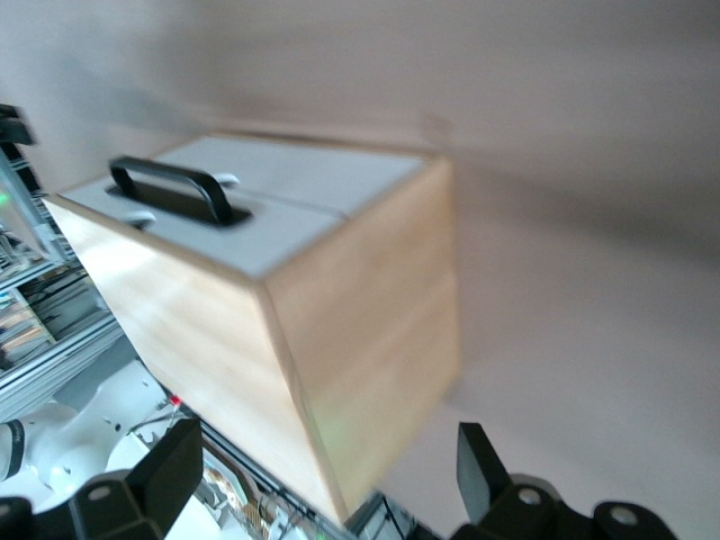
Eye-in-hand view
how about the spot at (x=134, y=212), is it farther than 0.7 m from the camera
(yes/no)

no

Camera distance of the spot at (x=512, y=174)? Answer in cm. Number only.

32.0

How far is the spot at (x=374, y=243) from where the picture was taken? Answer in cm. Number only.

29.4

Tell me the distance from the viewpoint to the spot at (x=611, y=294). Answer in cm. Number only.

32.0

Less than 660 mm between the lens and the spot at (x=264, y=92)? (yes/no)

yes

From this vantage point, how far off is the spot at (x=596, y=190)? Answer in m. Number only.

0.287

